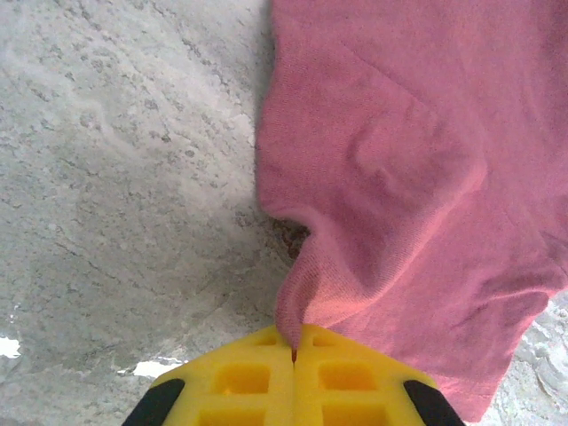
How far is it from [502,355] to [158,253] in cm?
16.6

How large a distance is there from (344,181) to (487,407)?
5.46 inches

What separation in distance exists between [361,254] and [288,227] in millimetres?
28

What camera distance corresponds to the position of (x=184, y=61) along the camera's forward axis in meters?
0.104

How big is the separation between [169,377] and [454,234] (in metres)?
0.131

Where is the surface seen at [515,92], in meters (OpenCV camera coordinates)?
(0.106, -0.057, 0.162)

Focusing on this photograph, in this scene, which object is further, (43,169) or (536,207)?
(536,207)

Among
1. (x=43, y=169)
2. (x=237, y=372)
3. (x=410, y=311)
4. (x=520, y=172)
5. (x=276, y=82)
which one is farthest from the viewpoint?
(x=520, y=172)

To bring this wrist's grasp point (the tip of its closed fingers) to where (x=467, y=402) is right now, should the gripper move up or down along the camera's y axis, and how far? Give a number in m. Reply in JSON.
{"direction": "down", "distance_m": 0.055}

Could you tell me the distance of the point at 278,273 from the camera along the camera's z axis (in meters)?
0.124

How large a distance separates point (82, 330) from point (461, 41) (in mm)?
176

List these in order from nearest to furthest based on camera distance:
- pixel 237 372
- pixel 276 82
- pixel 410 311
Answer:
pixel 237 372, pixel 276 82, pixel 410 311

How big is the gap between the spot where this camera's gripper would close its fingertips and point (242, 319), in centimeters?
3.3

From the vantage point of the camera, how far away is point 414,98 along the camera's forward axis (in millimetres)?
136

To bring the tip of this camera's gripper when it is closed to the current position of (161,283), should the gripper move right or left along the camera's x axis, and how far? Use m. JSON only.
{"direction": "left", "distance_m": 0.041}

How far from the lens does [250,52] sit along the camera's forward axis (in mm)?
112

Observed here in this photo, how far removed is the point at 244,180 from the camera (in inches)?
4.55

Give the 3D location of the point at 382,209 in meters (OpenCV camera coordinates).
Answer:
(0.035, -0.001, 0.128)

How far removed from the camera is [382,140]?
13.2cm

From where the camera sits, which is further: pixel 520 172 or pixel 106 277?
pixel 520 172

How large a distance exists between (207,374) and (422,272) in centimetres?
10.8

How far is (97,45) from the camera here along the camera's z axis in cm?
9.5

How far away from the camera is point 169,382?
0.206ft

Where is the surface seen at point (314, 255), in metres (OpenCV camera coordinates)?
(0.008, 0.013, 0.107)

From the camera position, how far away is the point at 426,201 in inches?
5.25

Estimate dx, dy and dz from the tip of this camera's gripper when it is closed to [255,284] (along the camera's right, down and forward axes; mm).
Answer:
(-13, -10, 28)

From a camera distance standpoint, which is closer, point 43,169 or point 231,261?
point 43,169
